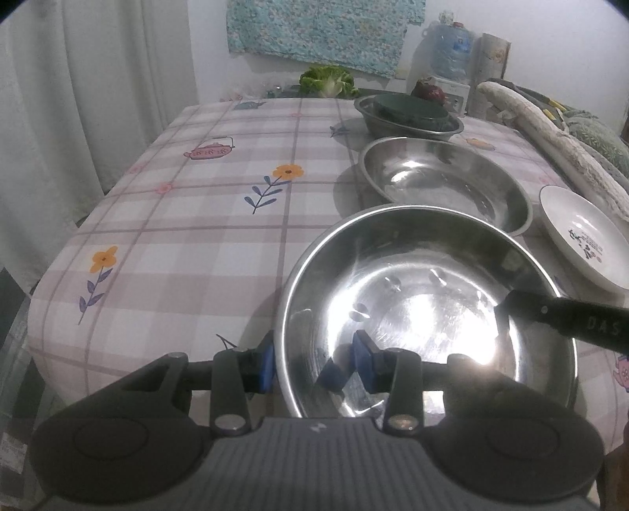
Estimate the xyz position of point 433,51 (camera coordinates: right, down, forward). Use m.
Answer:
(0.816, -1.510, 1.529)

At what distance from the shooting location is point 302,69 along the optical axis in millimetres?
1798

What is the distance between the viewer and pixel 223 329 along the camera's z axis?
0.619 ft

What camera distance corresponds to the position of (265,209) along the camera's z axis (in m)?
0.281

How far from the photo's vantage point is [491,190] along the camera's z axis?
307 millimetres

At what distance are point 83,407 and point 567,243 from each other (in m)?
0.357

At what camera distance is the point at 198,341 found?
181 millimetres

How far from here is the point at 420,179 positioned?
325 mm

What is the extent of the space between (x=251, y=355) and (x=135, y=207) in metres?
0.274

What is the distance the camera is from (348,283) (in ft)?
0.620

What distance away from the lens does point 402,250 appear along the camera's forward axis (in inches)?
8.03

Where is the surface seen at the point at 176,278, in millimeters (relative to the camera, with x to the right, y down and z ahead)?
(-114, 9, 217)

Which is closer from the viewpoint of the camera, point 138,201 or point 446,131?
point 138,201

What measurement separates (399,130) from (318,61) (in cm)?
189.3

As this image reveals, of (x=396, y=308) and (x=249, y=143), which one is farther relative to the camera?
(x=249, y=143)

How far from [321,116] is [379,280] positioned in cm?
39.2

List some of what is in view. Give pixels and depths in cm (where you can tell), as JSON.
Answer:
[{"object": "water bottle", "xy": [448, 51]}, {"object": "wide steel bowl", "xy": [412, 314], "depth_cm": 18.1}, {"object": "white plate", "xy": [582, 236]}, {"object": "upturned dark green bowl", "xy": [412, 108], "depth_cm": 36.9}, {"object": "curtain", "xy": [78, 118]}, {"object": "checked flowery tablecloth", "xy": [196, 196], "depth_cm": 29.6}]

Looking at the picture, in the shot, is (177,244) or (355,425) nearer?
(355,425)
